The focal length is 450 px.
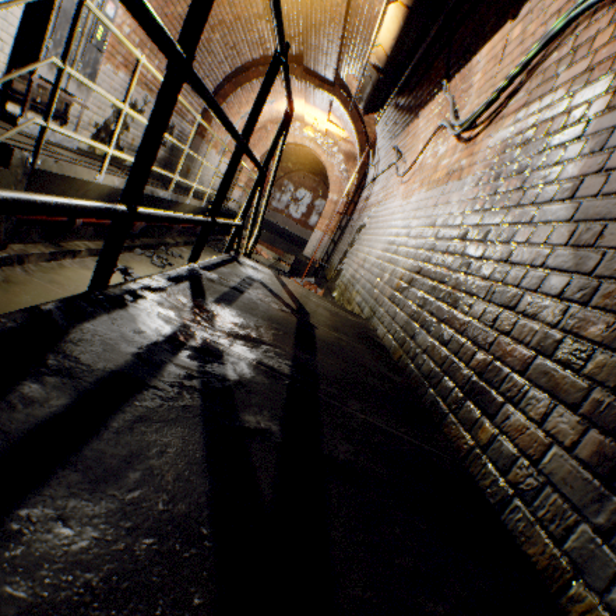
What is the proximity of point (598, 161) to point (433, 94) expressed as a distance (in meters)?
4.54

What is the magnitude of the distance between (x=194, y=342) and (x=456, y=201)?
254cm

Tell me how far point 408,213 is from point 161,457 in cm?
446

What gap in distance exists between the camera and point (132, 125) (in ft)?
27.6

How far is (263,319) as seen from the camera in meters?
2.19

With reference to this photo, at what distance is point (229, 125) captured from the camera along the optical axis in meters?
2.08

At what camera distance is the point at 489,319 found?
1959 mm

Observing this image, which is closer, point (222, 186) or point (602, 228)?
point (602, 228)

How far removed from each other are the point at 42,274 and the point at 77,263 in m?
0.86

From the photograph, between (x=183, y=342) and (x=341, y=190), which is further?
(x=341, y=190)

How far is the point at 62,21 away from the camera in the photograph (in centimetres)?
517

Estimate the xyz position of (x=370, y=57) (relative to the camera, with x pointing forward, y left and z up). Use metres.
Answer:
(5.99, -0.75, 3.02)

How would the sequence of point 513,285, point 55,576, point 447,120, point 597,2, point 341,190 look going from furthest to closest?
point 341,190, point 447,120, point 597,2, point 513,285, point 55,576

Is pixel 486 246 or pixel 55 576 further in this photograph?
pixel 486 246

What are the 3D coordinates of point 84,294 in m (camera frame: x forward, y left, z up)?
(1.34, 0.68, 0.04)

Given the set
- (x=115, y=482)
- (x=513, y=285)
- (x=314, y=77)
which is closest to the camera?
(x=115, y=482)

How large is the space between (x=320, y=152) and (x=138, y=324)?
57.6 feet

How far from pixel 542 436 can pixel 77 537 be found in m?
1.23

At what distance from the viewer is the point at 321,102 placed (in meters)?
13.5

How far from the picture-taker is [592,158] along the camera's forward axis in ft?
6.00

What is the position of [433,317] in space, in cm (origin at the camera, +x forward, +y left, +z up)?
(261, -71, -7)

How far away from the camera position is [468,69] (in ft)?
15.0

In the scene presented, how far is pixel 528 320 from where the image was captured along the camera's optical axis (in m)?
1.67
